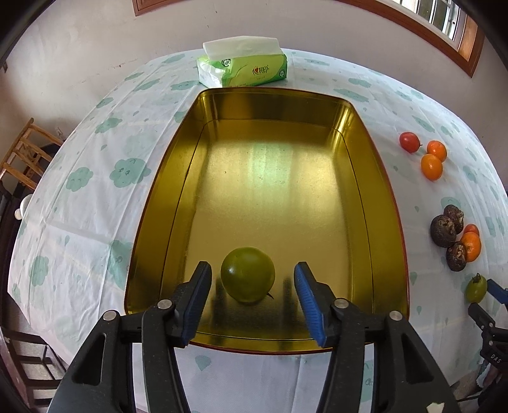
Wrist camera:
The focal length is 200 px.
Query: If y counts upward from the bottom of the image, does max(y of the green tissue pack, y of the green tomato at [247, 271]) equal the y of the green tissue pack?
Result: yes
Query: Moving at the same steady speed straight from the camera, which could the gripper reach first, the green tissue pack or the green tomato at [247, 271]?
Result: the green tomato
